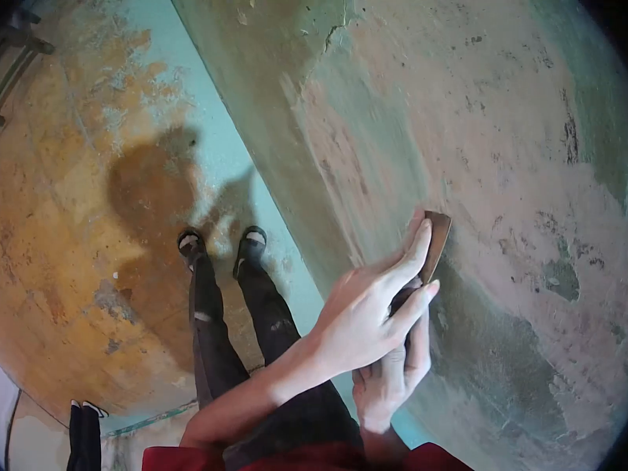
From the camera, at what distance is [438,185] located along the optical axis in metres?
0.187

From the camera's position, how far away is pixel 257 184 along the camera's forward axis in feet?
3.250

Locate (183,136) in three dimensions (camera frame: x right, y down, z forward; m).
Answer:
(-0.516, -0.407, 0.804)

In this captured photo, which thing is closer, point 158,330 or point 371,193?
point 371,193

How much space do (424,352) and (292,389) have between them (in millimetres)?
134

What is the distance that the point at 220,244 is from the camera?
102.1cm

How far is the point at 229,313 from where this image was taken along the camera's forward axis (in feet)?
3.736

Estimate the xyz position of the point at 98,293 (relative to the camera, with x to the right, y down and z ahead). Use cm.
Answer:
(-102.3, 26.1, 78.0)

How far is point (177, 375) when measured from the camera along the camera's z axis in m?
1.099

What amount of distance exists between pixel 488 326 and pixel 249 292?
83.9 centimetres

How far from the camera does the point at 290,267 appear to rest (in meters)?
1.198

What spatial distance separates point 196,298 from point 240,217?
459 mm

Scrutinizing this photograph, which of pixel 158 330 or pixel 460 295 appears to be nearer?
pixel 460 295

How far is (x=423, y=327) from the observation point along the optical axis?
0.203 m

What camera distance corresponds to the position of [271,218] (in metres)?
1.078

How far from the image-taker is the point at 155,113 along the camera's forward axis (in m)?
0.716

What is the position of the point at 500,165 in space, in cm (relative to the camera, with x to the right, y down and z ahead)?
(12.4, -4.8, 12.0)

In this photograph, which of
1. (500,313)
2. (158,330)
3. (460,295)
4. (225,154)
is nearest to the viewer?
(500,313)

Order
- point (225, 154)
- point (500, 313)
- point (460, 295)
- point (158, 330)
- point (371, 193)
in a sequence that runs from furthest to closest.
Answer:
1. point (158, 330)
2. point (225, 154)
3. point (371, 193)
4. point (460, 295)
5. point (500, 313)

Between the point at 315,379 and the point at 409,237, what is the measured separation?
15.6cm

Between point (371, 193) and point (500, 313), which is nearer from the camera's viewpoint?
point (500, 313)

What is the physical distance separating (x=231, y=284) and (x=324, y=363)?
1.027m

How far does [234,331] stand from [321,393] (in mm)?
829
